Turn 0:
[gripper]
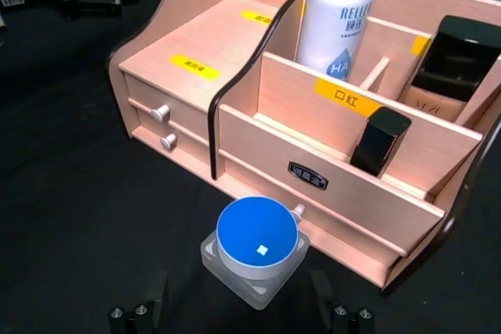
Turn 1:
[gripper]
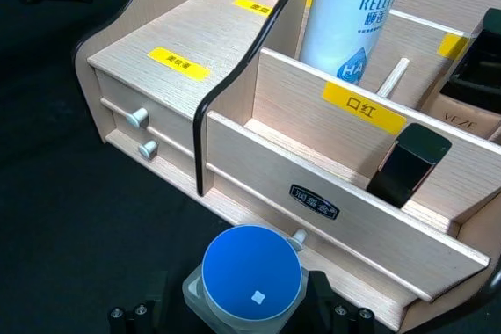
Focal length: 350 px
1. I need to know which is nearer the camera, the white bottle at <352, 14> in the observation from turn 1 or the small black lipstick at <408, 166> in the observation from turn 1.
The small black lipstick is closer.
